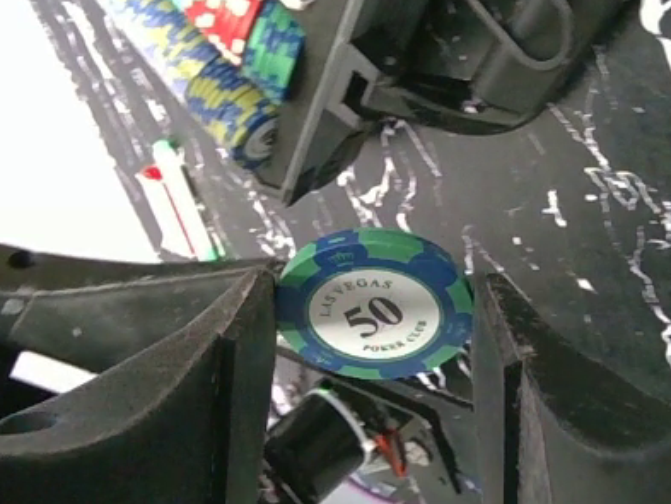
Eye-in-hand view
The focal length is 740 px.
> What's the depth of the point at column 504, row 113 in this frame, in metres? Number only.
0.250
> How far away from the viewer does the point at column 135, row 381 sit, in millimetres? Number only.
92
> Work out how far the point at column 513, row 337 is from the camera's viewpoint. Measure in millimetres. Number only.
102
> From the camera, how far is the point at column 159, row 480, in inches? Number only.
2.9
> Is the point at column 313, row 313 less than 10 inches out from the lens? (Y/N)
Y
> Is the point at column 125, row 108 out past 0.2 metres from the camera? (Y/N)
Y
